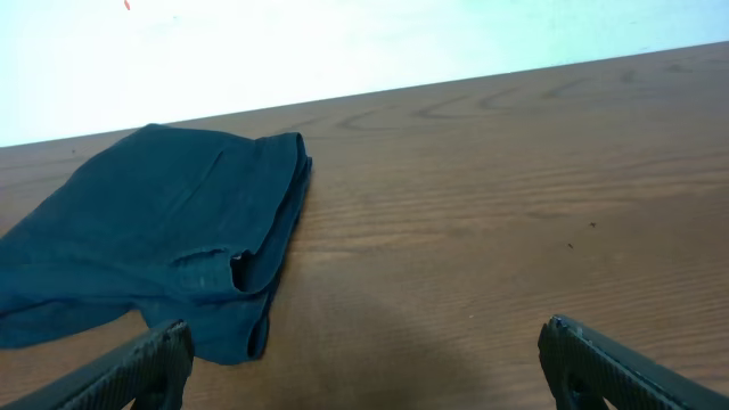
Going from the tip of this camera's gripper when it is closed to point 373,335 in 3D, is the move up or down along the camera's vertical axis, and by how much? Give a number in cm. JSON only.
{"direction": "down", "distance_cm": 5.9}

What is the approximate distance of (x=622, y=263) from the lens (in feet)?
0.96

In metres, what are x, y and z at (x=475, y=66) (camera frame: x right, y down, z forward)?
(0.179, -0.230, 0.611)

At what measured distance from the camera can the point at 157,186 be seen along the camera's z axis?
35.5cm

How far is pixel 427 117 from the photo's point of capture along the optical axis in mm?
515

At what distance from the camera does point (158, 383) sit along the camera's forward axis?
0.267ft

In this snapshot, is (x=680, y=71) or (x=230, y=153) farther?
(x=680, y=71)

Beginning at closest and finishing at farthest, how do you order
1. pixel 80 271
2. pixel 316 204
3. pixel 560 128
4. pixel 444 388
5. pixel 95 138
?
pixel 444 388
pixel 80 271
pixel 316 204
pixel 560 128
pixel 95 138

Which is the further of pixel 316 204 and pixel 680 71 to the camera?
pixel 680 71

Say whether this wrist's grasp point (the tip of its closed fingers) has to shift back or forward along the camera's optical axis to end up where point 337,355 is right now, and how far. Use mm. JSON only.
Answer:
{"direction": "forward", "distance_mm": 158}

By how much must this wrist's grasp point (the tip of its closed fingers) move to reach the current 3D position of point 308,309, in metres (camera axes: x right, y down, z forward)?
(-0.045, 0.046, 0.189)

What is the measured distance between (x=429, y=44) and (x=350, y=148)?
0.24 metres

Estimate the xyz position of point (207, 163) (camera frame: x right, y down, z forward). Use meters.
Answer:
(-0.165, -0.044, 0.380)

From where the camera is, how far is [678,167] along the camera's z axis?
381 mm

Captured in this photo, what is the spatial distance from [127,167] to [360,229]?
246mm

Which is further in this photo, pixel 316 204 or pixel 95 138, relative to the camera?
pixel 95 138

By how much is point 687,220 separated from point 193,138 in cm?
49.0

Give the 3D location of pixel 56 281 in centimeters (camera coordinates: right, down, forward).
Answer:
(-22.2, 5.4, 26.1)

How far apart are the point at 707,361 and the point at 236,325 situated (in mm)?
305

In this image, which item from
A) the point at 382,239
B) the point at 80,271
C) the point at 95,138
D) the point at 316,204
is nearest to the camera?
the point at 80,271

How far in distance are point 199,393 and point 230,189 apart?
0.584 ft

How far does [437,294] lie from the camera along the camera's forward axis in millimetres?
285

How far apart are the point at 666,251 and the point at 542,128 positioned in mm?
218

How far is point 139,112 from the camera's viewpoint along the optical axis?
56.5 cm

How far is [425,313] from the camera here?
0.27m

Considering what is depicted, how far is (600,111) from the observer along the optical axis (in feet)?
1.61

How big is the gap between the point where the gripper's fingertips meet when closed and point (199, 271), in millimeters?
191
